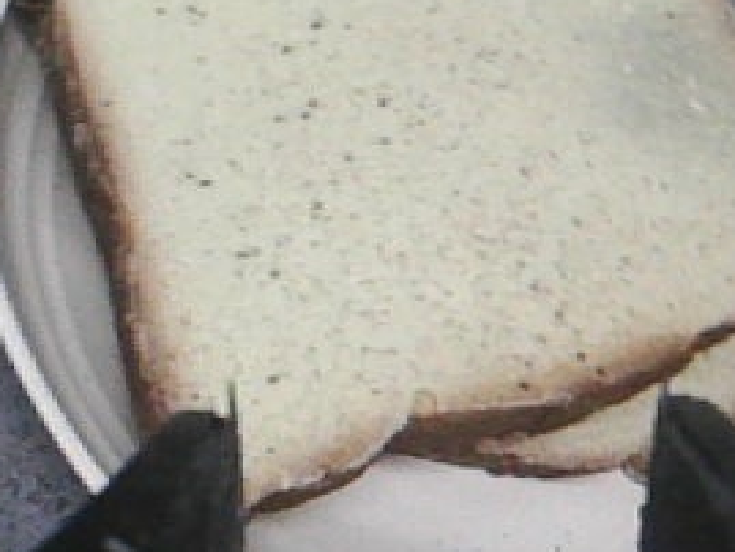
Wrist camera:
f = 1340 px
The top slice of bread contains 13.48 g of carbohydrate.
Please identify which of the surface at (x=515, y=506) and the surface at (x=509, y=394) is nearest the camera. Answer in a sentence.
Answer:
In this photo, of the surface at (x=515, y=506) and the surface at (x=509, y=394), the one closer to the camera is the surface at (x=509, y=394).
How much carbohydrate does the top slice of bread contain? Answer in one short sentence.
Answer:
The top slice of bread contains 13.48 g of carbohydrate.
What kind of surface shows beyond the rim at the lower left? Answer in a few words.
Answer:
A dark grey, speckled surface.
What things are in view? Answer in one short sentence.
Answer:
Slices of bread on a white plate are in view, along with two dark gripper fingers.
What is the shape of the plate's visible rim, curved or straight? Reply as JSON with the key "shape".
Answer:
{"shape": "curved"}
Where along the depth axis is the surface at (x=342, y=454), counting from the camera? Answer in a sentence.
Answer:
The camera sees the surface at (x=342, y=454) at a depth of 22.4 cm.
